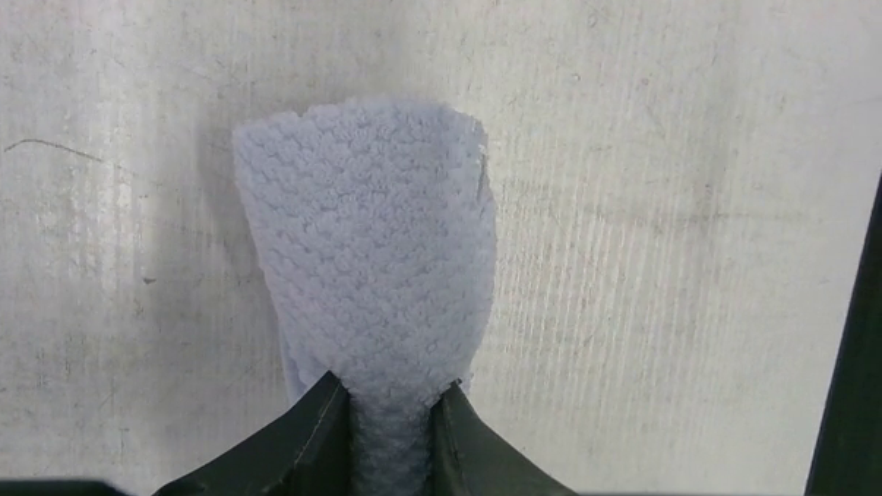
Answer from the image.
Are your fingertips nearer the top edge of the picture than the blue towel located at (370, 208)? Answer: no
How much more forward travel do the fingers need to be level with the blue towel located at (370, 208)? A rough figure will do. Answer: 1 cm
